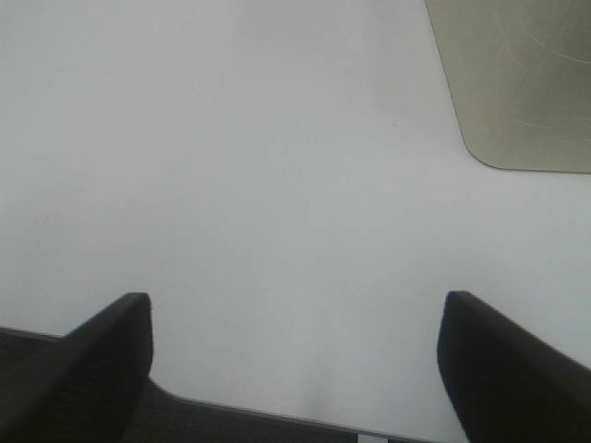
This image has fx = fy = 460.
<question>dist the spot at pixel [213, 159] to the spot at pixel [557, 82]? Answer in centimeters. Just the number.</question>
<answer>27.0</answer>
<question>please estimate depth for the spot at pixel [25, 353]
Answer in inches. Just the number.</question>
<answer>12.1</answer>
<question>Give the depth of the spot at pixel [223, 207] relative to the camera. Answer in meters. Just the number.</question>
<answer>0.377</answer>
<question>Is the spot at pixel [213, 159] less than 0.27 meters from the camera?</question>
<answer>No.</answer>
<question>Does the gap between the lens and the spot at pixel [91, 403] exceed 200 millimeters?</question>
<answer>No.</answer>
